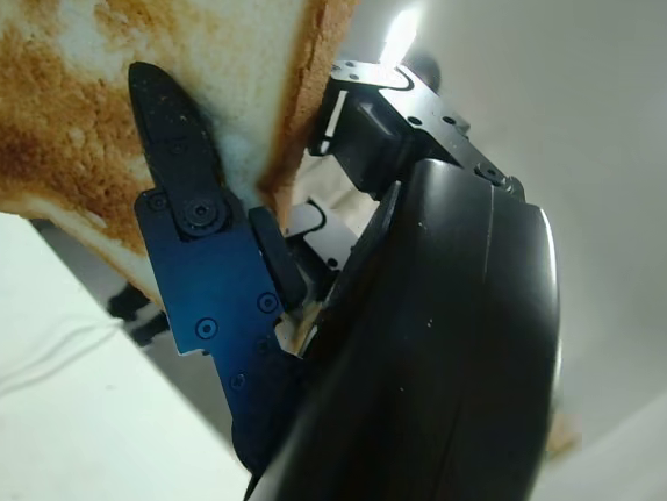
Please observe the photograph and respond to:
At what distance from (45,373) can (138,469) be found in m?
0.155

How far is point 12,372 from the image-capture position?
345mm

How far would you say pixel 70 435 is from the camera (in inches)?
14.06

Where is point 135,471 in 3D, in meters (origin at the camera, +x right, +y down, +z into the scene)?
(-0.231, 0.258, 0.396)

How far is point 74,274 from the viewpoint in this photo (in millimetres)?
510

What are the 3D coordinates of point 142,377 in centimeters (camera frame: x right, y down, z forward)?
(-28.1, 18.6, 49.9)

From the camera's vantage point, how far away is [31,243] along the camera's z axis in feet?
1.561

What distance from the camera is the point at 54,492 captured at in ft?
1.011

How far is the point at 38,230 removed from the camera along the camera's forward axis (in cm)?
50.3

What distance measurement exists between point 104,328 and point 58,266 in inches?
4.55

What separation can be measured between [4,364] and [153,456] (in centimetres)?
20.4

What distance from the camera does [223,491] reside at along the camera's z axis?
49.2 cm

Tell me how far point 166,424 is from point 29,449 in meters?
0.187

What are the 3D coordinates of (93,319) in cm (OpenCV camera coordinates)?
(-35.1, 10.0, 48.9)

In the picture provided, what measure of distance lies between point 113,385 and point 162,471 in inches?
4.95

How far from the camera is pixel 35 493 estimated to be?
0.294 meters

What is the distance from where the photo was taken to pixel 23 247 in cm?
45.8
